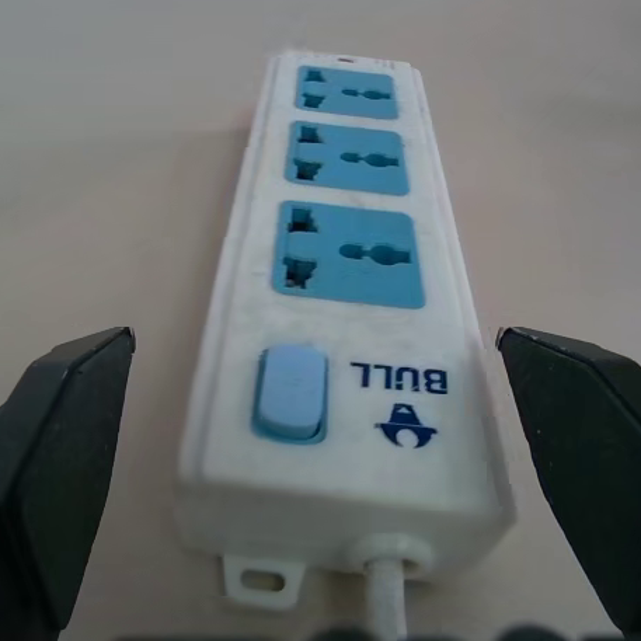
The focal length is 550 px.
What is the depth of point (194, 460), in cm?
8.6
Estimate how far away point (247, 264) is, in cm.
11.9
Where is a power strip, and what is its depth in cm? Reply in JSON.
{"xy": [341, 445], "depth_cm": 9.0}
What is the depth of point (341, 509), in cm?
8.7
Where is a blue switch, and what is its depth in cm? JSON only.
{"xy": [292, 382], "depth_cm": 9.5}
